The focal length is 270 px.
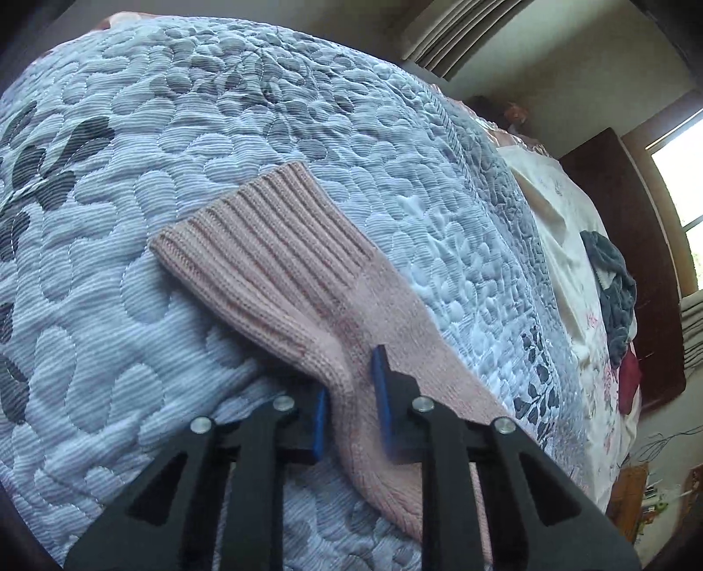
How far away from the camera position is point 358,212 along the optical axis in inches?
6.87

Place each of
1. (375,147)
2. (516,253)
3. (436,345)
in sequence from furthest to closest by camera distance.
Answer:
1. (516,253)
2. (375,147)
3. (436,345)

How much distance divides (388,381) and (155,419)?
0.288ft

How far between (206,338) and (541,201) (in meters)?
0.650

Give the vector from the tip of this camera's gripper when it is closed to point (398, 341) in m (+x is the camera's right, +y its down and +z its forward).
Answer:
(0.024, -0.007, 0.009)

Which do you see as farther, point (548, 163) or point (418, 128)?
point (548, 163)

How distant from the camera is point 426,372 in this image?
14.8 centimetres

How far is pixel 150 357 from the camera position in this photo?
2.93 inches

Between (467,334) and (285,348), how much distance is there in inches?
6.59

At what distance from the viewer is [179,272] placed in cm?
8.3

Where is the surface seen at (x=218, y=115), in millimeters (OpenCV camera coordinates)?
(-75, -97, 113)

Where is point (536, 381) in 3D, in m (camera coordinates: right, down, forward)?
(0.217, 0.109, 0.251)

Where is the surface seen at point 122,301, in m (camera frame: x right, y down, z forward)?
(-0.085, 0.005, 0.073)

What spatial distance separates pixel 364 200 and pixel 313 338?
117 mm

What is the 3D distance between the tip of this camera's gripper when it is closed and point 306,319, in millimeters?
37

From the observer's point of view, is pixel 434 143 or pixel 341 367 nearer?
pixel 341 367

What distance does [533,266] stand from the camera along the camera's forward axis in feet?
1.210

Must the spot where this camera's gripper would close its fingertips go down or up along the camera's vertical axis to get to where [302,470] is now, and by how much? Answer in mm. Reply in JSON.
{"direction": "down", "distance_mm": 48}

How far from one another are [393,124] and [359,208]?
123 millimetres

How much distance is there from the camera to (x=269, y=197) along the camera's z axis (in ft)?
0.380

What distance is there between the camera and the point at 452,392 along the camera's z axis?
0.154 metres

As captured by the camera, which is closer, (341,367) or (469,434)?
(469,434)

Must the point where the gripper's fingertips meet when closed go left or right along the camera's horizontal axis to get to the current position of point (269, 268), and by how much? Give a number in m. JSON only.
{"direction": "left", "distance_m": 0.033}

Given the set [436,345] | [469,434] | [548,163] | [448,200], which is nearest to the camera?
[469,434]

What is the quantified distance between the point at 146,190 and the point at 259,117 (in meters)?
0.086

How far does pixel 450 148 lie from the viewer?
282 mm

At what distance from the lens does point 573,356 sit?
381 millimetres
